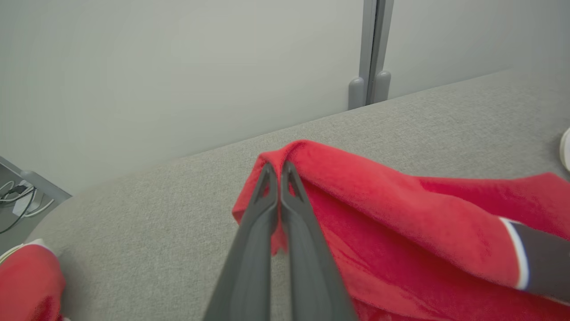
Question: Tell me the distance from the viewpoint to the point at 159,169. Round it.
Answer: Approximately 31 cm.

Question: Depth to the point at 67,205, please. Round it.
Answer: Somewhere near 31 cm.

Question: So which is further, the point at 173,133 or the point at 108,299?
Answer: The point at 173,133 is more distant.

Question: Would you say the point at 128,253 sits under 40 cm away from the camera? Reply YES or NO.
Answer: YES

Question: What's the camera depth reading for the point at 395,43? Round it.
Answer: Estimated at 51 cm.

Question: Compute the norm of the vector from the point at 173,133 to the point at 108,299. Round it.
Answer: Roughly 46 cm.

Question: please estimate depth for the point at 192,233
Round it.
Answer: Close to 22 cm.

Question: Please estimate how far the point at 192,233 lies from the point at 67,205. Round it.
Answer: Close to 24 cm.

